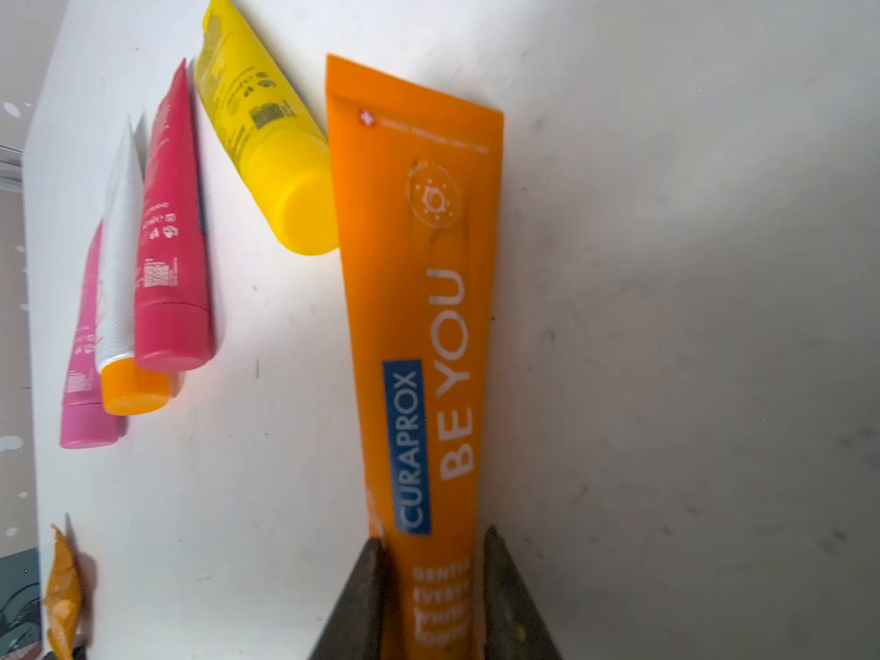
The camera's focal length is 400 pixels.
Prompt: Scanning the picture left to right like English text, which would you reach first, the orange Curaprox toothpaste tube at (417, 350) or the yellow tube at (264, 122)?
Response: The yellow tube.

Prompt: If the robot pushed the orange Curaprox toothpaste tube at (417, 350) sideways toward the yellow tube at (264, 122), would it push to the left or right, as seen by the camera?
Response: Left.

